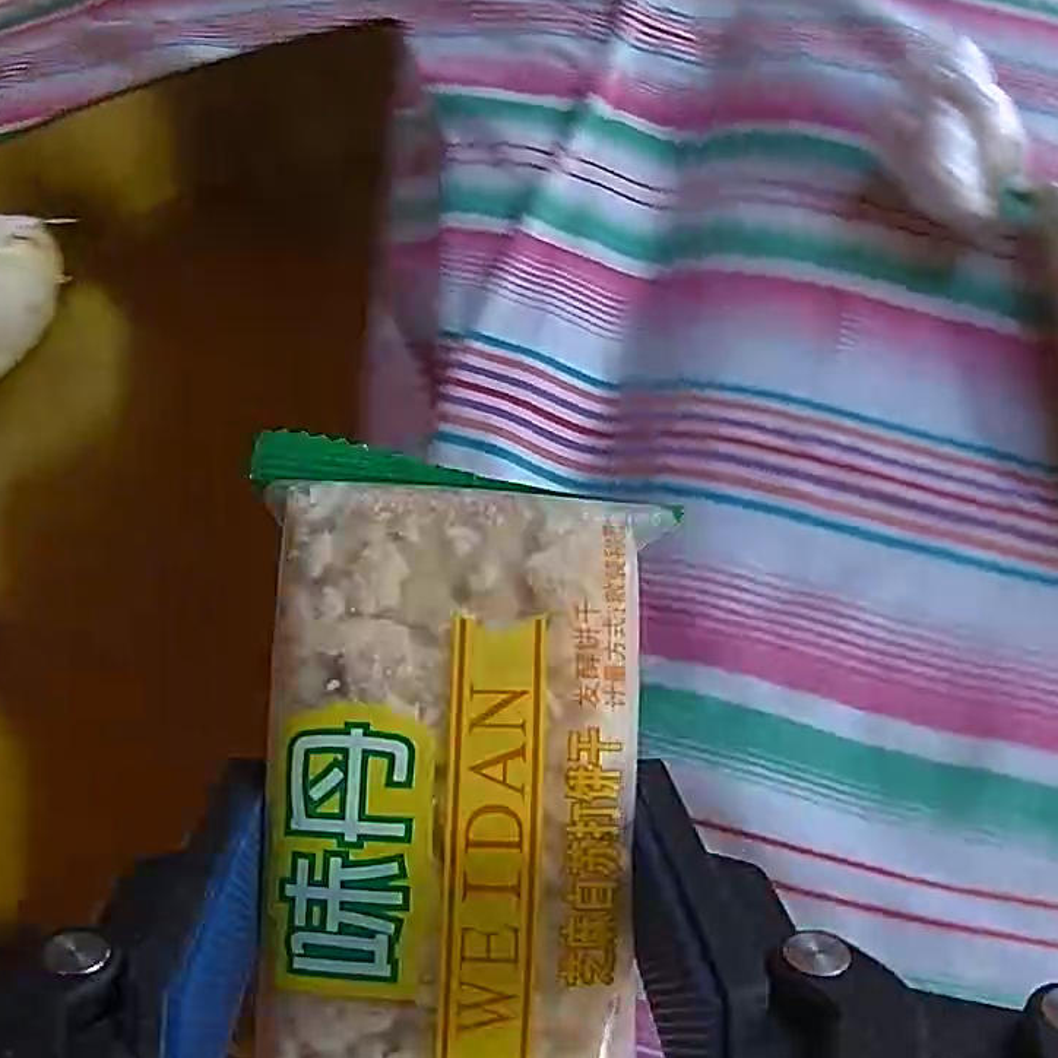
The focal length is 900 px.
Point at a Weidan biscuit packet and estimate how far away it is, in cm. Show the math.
Pixel: (453, 820)
Edge pixels: (266, 813), (629, 829)
Apparent size = √((629 - 266)² + (829 - 813)²) = 363 px
True size ≈ 4.4 cm
Depth = focal length × true size / apparent size = 900 × 4.4 / 363 = 10.9 cm
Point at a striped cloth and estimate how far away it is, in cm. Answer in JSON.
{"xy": [972, 836], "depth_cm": 16.7}
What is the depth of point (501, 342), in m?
0.26
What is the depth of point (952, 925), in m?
0.16
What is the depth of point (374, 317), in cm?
20.8
